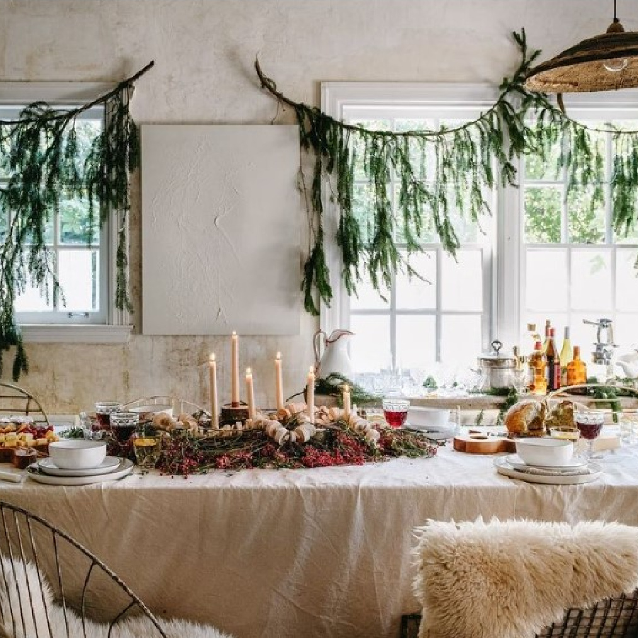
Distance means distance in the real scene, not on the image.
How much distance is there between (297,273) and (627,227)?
1.76 m

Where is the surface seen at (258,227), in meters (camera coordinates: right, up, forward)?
(-0.32, 0.48, 4.18)

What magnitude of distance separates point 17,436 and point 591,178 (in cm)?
316

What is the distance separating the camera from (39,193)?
415 centimetres

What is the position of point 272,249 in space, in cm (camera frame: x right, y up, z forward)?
(-24, 36, 418)

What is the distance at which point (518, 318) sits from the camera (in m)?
4.29

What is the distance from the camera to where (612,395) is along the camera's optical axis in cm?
376

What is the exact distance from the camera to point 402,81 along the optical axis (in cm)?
418

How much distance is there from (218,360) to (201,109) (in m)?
1.32

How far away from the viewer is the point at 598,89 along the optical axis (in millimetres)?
2678

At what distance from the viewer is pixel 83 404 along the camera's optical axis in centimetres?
421

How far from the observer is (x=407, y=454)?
2.38m

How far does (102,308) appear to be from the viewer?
4.28 meters

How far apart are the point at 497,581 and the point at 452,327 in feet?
10.0

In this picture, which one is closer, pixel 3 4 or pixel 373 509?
pixel 373 509

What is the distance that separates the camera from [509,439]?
2.51 m

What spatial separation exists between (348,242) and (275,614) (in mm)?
2432

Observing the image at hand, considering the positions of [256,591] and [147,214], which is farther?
[147,214]

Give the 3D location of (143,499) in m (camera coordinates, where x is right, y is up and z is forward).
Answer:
(-0.44, -0.45, 2.01)

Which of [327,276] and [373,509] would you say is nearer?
[373,509]

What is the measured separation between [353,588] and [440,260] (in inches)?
103
